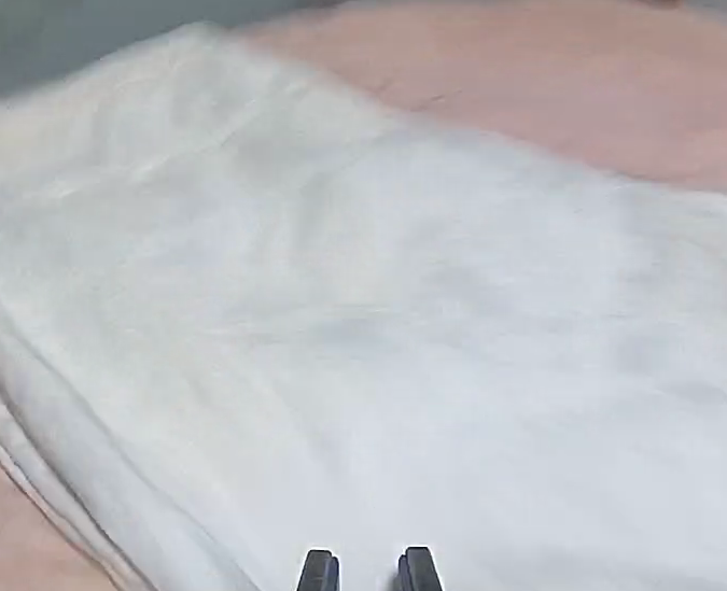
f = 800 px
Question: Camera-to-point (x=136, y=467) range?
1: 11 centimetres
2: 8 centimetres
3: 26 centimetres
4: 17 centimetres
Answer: 4

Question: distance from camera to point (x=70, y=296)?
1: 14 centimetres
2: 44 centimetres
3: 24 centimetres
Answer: 3

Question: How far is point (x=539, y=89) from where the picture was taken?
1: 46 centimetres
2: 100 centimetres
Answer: 1

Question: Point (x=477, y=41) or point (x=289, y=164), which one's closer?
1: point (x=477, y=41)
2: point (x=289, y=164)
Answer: 2

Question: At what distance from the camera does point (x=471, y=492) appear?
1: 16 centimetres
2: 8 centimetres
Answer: 1

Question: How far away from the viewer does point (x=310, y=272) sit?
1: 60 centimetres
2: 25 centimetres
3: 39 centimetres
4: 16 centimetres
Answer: 2

